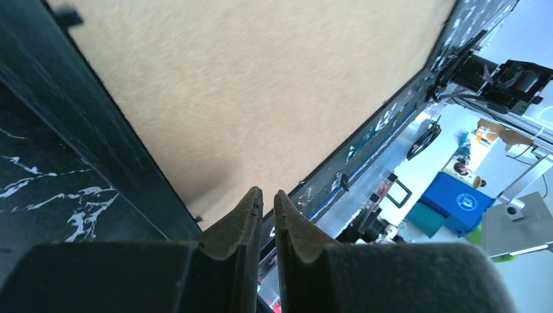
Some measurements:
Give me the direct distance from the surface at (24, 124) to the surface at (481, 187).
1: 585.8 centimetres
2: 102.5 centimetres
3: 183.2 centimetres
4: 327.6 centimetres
4
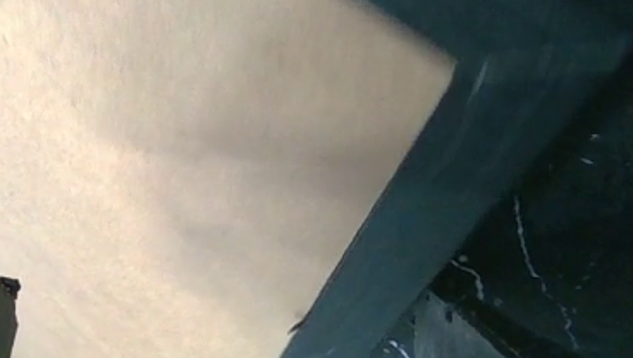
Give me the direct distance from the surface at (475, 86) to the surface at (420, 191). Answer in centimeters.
2.6 centimetres
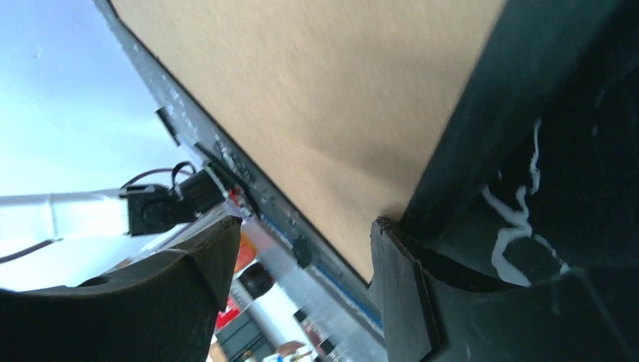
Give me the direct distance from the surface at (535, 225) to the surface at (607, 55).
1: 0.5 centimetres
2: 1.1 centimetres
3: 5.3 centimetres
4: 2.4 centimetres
3
